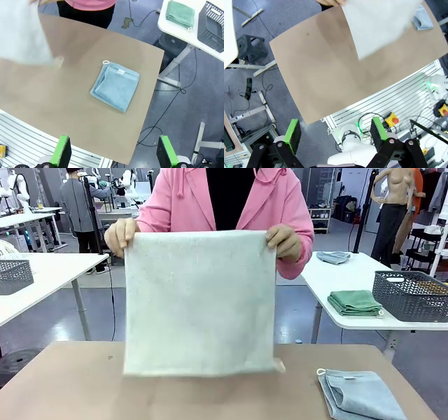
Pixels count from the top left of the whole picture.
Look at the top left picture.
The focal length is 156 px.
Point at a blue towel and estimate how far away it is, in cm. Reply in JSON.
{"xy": [115, 88], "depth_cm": 68.0}
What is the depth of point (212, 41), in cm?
76.3
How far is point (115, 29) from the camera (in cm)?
181.0
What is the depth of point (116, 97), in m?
0.67
